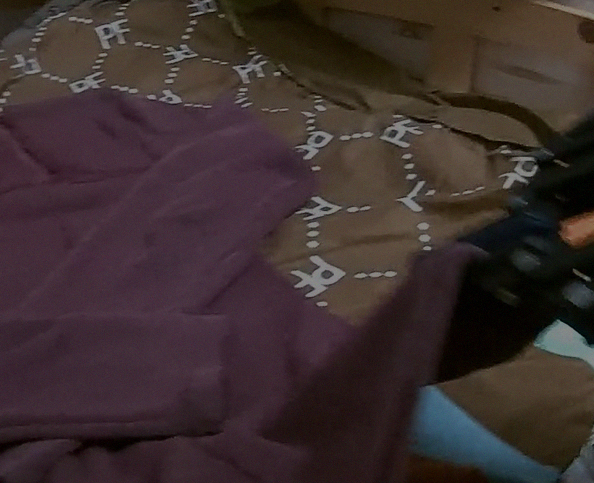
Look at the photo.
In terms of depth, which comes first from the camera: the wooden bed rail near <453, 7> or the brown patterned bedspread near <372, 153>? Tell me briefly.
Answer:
the brown patterned bedspread
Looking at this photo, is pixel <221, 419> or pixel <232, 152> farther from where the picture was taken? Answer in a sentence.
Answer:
It's pixel <232, 152>.
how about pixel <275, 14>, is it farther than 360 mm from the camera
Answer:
Yes
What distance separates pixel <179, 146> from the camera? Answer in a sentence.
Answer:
The camera is 486 mm from pixel <179, 146>.
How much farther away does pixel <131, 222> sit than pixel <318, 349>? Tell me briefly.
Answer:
Approximately 83 mm.
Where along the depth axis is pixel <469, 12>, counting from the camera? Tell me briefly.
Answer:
Looks like 580 mm.
